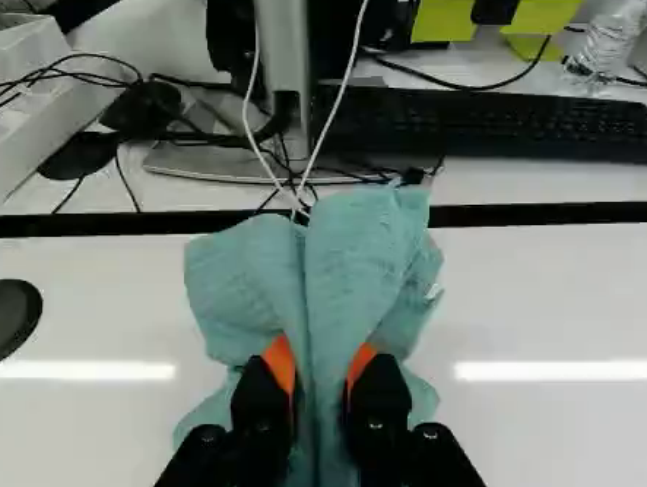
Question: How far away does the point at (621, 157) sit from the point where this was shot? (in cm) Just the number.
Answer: 40.8

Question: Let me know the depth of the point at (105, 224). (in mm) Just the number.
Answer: 353

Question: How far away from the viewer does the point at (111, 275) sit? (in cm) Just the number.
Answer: 31.3

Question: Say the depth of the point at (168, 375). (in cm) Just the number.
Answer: 25.5

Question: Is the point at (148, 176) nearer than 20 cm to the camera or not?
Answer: No.

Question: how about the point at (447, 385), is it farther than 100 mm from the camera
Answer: Yes.

